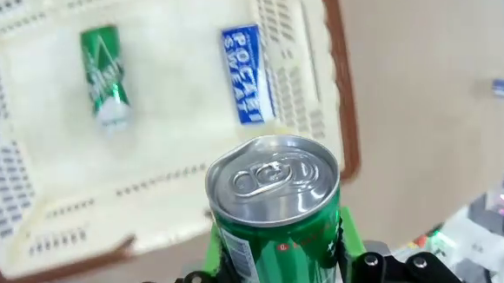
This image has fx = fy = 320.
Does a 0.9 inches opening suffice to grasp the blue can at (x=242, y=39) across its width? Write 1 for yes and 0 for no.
0

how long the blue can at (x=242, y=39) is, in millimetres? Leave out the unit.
130

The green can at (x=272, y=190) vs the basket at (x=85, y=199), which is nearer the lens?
green can

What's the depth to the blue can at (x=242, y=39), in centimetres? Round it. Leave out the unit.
39

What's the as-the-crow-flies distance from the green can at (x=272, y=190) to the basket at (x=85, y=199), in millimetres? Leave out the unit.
346

